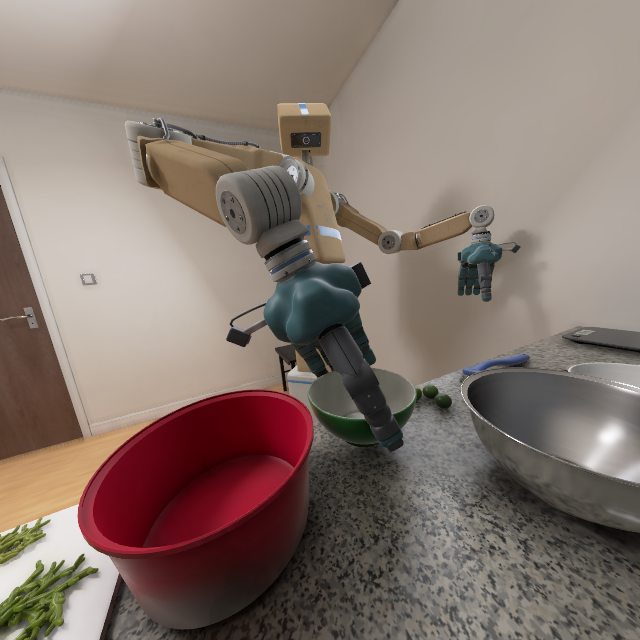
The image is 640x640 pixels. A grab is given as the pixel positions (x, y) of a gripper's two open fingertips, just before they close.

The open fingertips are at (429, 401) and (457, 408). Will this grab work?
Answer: Yes

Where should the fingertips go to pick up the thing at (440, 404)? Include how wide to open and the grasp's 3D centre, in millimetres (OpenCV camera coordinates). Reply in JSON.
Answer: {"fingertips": [[427, 403], [458, 408]], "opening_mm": 49, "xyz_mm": [217, 151, 409]}

